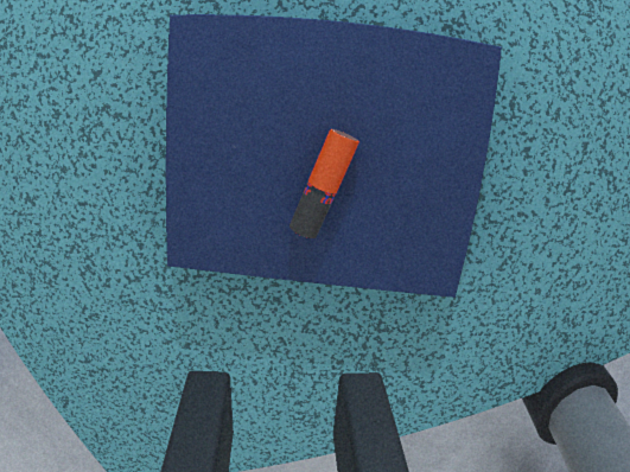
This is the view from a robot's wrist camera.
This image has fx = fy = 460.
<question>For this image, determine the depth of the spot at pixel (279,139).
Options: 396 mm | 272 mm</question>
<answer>272 mm</answer>
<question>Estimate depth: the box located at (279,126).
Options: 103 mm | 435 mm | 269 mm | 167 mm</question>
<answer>269 mm</answer>
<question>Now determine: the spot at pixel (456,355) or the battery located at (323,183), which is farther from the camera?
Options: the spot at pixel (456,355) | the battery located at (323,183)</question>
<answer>the spot at pixel (456,355)</answer>
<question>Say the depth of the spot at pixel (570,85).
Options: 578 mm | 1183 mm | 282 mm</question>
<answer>282 mm</answer>
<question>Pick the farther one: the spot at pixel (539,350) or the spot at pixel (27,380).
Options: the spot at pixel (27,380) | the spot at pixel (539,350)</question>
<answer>the spot at pixel (27,380)</answer>
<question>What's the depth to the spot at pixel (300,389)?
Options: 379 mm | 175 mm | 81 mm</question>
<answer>379 mm</answer>
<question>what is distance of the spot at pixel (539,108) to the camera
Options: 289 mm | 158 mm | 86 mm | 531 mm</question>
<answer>289 mm</answer>
